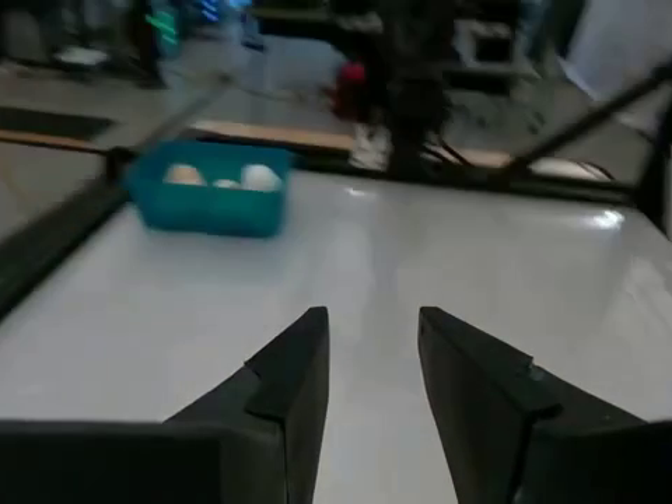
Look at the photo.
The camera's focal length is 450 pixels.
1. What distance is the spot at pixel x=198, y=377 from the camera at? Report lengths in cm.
approximately 37.0 centimetres
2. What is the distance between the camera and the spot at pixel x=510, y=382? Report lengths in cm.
approximately 6.8 centimetres
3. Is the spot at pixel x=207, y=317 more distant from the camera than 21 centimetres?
yep
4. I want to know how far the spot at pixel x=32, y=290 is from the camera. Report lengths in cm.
approximately 44.2 centimetres
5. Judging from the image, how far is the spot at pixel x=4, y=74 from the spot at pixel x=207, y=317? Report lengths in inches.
approximately 187.1 inches
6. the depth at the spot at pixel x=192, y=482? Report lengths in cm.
approximately 3.5 centimetres
